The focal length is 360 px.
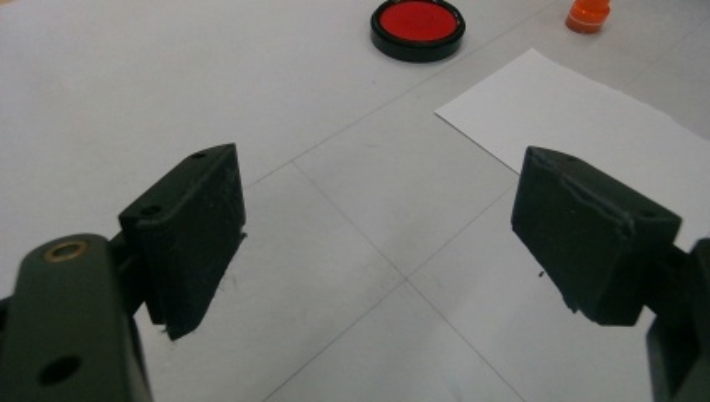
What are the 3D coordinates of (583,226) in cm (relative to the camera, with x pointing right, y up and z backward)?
(5.0, -0.6, -7.9)

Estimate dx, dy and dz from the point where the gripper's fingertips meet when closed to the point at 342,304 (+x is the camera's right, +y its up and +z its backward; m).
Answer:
(-0.010, -0.050, -0.052)

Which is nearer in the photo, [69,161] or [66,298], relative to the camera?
[66,298]

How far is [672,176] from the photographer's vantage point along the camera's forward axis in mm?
199

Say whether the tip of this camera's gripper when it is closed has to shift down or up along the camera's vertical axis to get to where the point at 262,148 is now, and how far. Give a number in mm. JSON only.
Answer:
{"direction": "up", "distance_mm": 26}

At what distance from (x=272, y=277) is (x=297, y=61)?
0.163 meters

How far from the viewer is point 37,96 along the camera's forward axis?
0.776 ft

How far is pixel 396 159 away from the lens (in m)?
0.207

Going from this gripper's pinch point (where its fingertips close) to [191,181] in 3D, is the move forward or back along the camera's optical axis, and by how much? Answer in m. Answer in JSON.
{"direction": "back", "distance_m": 0.027}

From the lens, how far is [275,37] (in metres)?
0.275

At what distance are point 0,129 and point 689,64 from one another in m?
0.455

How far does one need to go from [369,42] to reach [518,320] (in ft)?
0.700

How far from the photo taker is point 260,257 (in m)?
0.173

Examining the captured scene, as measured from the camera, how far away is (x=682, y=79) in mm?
246

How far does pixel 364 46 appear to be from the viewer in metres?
0.268

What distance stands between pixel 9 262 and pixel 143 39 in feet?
0.602

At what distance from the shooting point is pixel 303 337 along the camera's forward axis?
152 mm

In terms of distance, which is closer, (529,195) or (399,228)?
(529,195)

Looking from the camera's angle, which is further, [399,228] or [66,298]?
[399,228]

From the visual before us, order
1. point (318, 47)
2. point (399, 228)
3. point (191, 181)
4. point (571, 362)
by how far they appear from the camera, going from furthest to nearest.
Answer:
1. point (318, 47)
2. point (399, 228)
3. point (571, 362)
4. point (191, 181)

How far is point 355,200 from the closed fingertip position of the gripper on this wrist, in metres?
0.084

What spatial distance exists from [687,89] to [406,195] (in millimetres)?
212

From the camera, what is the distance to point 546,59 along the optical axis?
25.9 cm

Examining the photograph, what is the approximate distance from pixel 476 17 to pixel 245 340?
0.287 metres

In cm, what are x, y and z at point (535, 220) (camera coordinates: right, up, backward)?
(4.8, -0.5, -9.6)

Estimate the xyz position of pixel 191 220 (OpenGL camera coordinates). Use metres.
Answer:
(-0.034, -0.004, -0.076)

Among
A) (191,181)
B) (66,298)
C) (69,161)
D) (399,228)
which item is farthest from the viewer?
(69,161)
